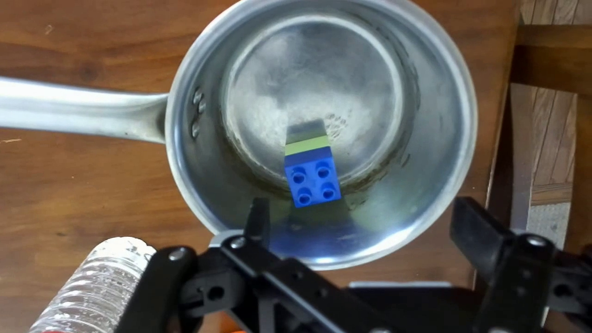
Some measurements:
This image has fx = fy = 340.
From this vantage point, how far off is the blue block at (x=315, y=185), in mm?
210 mm
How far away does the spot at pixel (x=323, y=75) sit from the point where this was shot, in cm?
21.8 cm
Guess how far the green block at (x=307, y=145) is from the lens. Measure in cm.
22.6 cm
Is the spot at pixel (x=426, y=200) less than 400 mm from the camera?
yep
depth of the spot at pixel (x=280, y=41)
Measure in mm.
208 mm
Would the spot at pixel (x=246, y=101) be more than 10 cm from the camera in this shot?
yep
